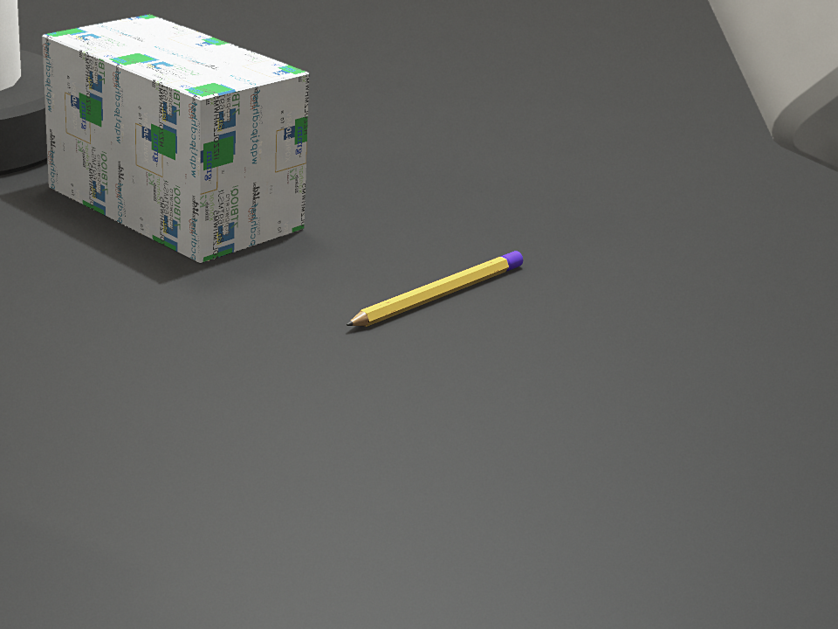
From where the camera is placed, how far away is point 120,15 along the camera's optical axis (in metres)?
1.066

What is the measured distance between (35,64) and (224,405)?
1.084 ft

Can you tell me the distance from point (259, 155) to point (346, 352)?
0.122 m

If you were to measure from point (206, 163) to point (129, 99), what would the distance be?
53mm

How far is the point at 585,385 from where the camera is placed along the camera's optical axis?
2.061ft

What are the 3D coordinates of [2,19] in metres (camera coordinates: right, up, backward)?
(-0.211, 0.149, -0.789)

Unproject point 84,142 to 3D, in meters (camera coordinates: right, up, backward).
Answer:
(-0.160, 0.082, -0.746)

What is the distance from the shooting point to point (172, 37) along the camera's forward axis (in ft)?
2.474

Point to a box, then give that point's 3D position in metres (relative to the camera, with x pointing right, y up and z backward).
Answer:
(176,134), at (-0.108, 0.080, -0.693)

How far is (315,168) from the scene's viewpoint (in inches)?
32.61

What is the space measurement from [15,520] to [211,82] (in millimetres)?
250

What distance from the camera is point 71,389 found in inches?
23.59

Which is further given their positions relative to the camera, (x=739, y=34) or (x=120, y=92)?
(x=120, y=92)

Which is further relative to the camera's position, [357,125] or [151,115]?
[357,125]

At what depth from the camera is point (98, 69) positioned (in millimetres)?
721

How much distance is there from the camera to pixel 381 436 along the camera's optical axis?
58.2 cm

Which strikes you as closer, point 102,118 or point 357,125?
point 102,118

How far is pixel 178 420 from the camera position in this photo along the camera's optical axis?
58.3 centimetres
